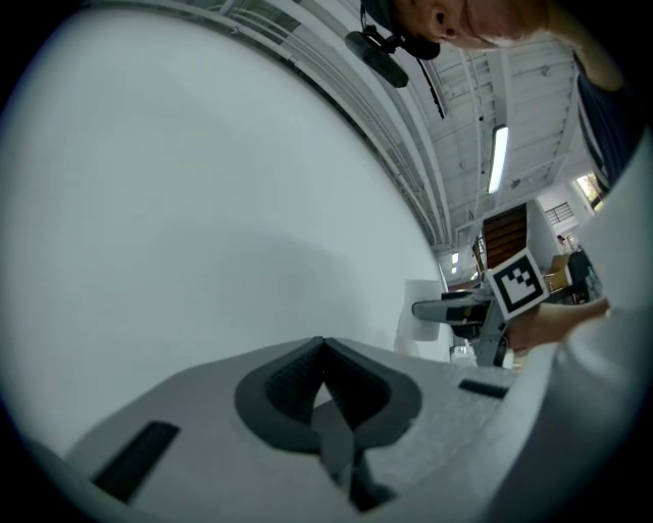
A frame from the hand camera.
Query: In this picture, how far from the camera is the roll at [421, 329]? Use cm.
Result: 20.2 cm
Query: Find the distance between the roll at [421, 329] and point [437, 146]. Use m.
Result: 1.976 m
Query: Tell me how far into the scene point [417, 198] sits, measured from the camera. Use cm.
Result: 183.0 cm
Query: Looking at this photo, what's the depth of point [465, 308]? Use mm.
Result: 151 mm
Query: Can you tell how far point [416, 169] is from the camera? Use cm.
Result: 139.5 cm
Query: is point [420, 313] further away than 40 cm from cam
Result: Nope
